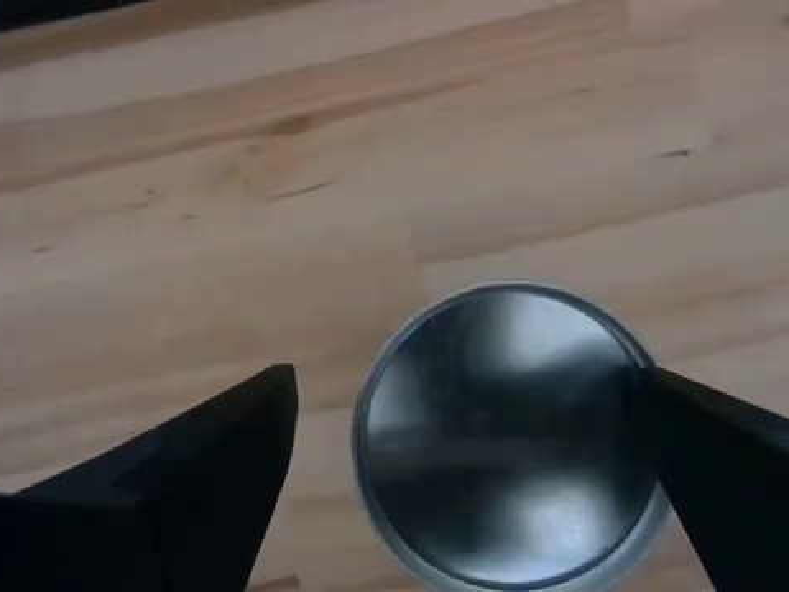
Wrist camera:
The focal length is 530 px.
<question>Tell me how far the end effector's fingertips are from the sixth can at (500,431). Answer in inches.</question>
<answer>0.3</answer>
